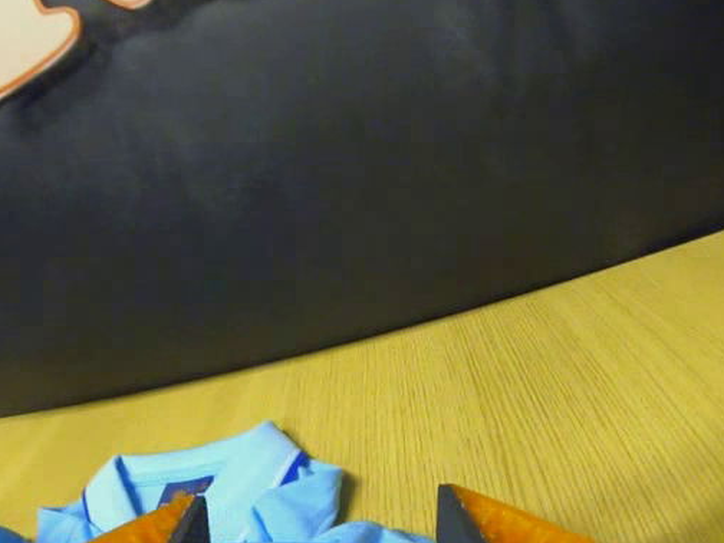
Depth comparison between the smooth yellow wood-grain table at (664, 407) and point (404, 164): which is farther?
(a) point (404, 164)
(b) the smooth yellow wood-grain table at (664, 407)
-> a
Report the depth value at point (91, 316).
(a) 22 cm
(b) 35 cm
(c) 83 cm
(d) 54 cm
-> b
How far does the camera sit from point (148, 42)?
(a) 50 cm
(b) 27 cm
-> b
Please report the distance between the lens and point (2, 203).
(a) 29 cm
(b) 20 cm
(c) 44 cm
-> a
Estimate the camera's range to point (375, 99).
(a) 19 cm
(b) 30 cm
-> b
